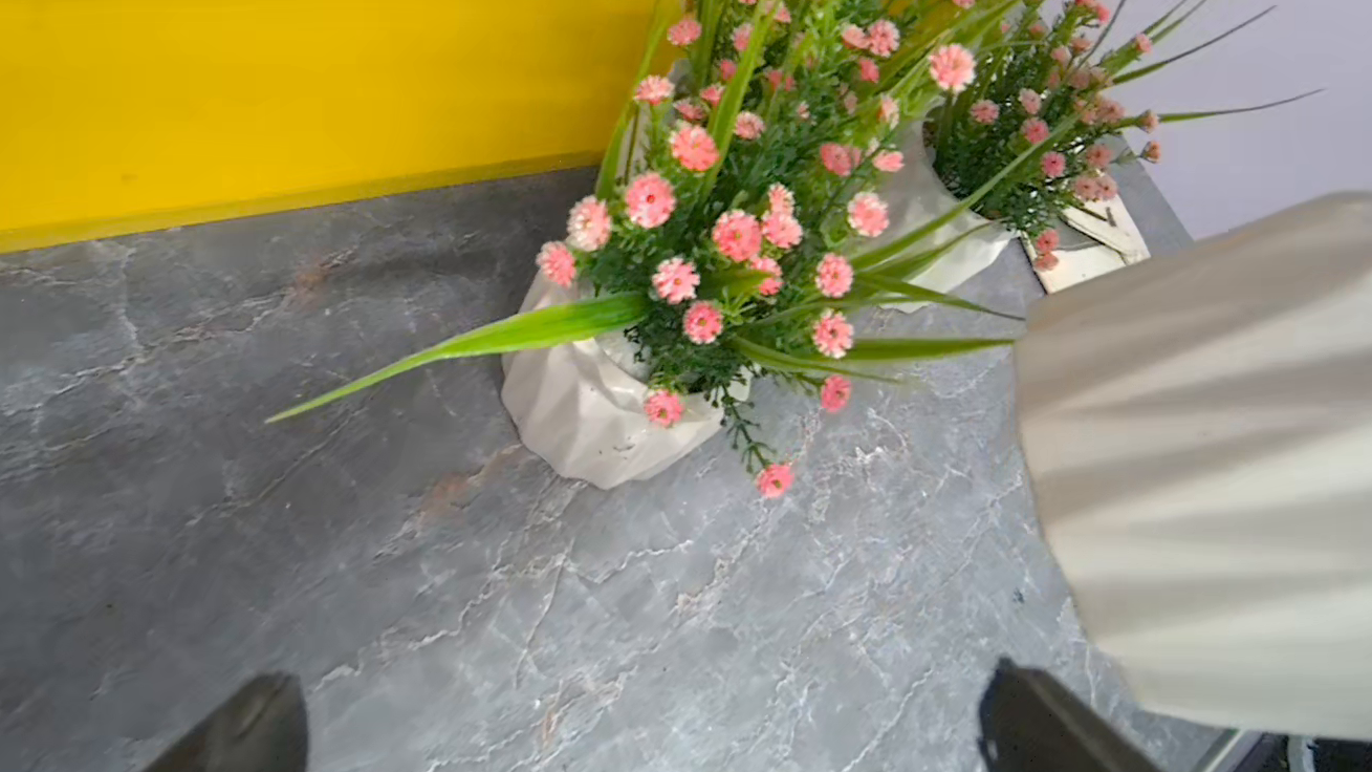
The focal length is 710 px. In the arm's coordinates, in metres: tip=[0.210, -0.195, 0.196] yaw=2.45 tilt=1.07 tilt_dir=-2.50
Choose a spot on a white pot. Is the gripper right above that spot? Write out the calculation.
White pot: at (1319, 456)
Where the gripper would land: (419, 751)
Gap right in the picture ≈ 0.095 m
Gap up in the picture ≈ 0.032 m
Picture right, in the arm's axes = (cos(yaw), sin(yaw)) = (cos(2.45), sin(2.45)) = (-0.770, 0.638)
Picture up, in the arm's axes = (-sin(yaw), cos(yaw)) = (-0.638, -0.770)
Move = gap right * picture right + gap up * picture up = 0.095 * (-0.770, 0.638) + 0.032 * (-0.638, -0.770) = (-0.094, 0.036) m
New position = tip + move = (0.210, -0.195) + (-0.094, 0.036) = (0.116, -0.159) m
Length of the move = sqrt((-0.094)^2 + 0.036^2) = 0.101 m
Lined up (within 0.02 m)? 0.101 >= 0.02, so no
